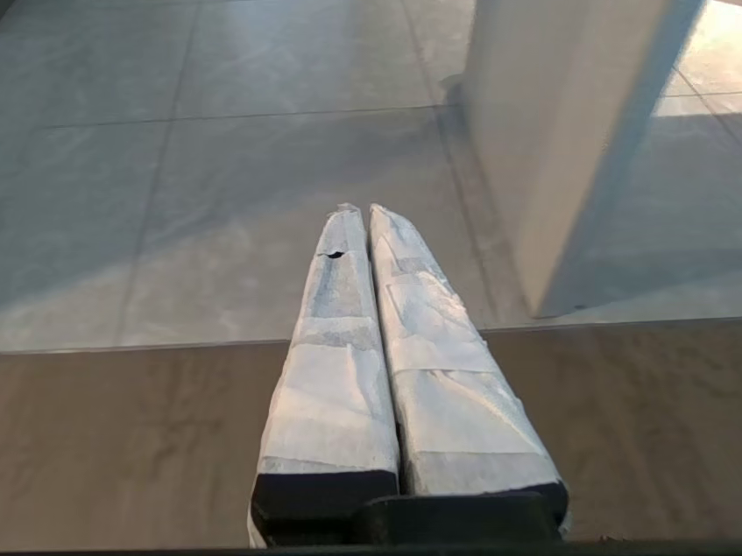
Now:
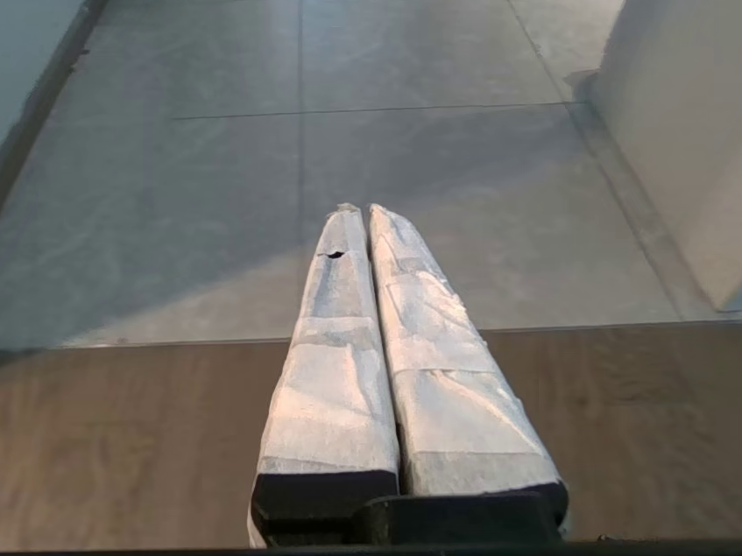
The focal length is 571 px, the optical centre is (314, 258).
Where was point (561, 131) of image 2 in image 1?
[424, 136]
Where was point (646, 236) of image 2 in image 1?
[481, 242]
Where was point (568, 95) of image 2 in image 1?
[440, 99]
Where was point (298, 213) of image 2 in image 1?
[143, 221]
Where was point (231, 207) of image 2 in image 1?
[79, 216]
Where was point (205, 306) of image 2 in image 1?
[30, 316]
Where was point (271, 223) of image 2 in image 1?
[114, 232]
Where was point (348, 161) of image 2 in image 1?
[205, 168]
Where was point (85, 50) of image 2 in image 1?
out of view
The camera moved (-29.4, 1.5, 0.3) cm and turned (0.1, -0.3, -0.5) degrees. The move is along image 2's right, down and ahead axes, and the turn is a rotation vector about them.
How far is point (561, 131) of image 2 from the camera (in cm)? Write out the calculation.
Same point in image 1: (424, 136)
Lens distortion: small
Without the rotation = (424, 136) rotated by (-0.1, 0.3, 0.5) degrees = (428, 138)
Parallax in x = 428 - 561 = -133 px
Pixels from centre = 428 - 314 = 114 px
Depth = (focal length * move right - pixels from centre * move ahead) / parallax = (571 * (-29.4) - 114 * 0.3) / (-133) = (-16787.4 - 34.2) / (-133) = -16821.6 / (-133) = 126.5 cm
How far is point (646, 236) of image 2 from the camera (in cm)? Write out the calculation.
Same point in image 1: (481, 242)
Lens distortion: small
Without the rotation = (481, 242) rotated by (-0.1, 0.3, 0.5) degrees = (484, 244)
Parallax in x = 484 - 646 = -162 px
Pixels from centre = 484 - 314 = 170 px
Depth = (focal length * move right - pixels from centre * move ahead) / parallax = (571 * (-29.4) - 170 * 0.3) / (-162) = (-16787.4 - 51) / (-162) = -16838.4 / (-162) = 103.9 cm
